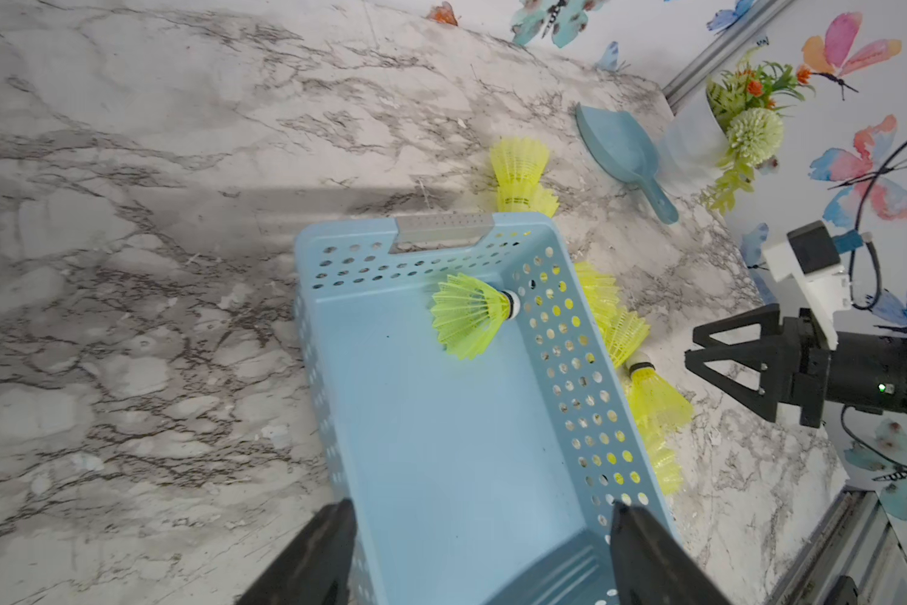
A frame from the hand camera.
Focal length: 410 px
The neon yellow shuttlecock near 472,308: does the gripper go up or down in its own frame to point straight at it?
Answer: Shift down.
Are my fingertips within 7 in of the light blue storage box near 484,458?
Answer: No
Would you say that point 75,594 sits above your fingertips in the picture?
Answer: No.
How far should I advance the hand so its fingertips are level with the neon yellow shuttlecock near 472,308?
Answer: Estimated 22.9 cm.
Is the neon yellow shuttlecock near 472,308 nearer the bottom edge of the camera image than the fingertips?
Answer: No.
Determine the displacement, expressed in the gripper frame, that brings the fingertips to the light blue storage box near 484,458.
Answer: You'd move 0.4 cm right, 16.9 cm down and 16.9 cm forward.
